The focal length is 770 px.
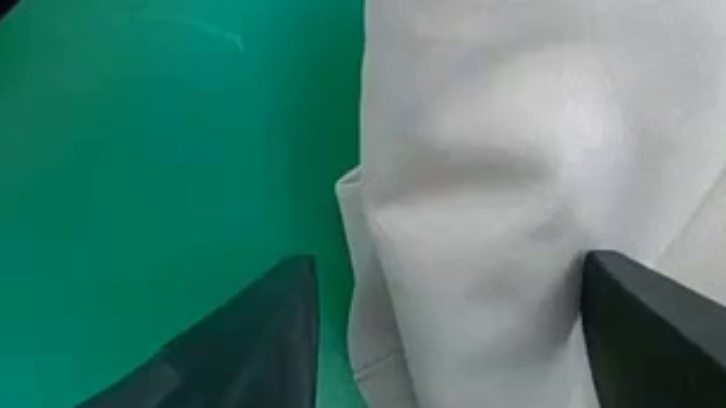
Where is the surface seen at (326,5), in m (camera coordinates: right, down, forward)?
(-0.006, -0.034, 0.130)

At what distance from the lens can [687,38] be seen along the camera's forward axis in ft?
0.358

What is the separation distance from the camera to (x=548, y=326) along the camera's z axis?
0.107 meters

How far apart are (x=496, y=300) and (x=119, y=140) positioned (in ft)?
0.215

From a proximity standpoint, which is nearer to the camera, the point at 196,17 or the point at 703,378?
the point at 703,378

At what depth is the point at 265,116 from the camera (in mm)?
129

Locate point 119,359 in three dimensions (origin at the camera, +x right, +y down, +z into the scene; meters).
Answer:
(-0.040, 0.025, 0.126)

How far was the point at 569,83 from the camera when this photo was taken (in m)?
0.104

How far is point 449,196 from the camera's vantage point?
104mm

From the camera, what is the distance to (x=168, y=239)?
12.7 cm

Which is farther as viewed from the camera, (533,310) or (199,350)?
(533,310)

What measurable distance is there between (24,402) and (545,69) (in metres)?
0.096

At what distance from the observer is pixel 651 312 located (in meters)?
0.085

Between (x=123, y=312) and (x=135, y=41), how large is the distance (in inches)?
1.74

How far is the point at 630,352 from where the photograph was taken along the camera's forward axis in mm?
90

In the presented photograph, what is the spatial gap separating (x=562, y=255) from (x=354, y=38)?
5.3 cm

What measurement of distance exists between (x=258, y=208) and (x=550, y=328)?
2.06 inches

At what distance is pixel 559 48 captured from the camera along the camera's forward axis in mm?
104

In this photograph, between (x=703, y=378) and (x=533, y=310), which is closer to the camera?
(x=703, y=378)

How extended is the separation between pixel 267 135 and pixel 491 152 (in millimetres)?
44

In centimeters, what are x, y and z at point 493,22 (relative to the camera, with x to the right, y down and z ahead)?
(1.8, -2.4, 10.1)
